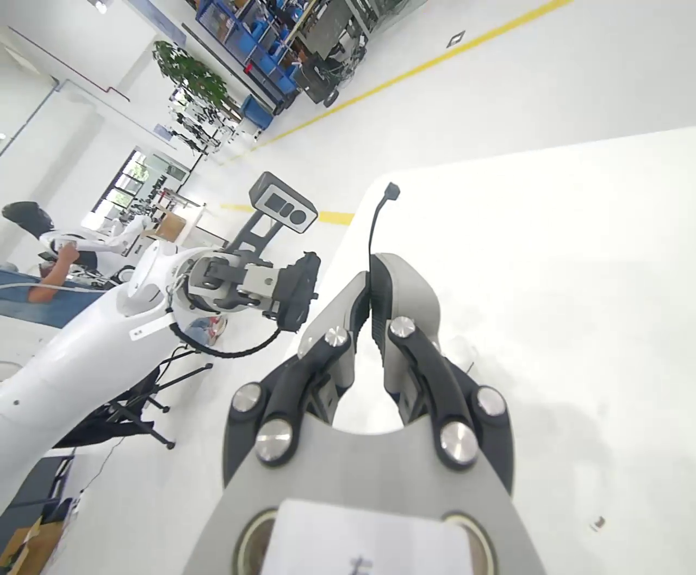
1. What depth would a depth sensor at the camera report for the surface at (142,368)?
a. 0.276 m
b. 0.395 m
a
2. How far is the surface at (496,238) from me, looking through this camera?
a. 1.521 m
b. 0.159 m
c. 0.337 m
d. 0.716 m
c
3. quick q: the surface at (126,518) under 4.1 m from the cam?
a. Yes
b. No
a
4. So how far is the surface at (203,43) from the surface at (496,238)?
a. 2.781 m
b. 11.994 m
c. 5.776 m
c
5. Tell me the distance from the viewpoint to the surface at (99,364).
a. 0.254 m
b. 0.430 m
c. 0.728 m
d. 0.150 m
a
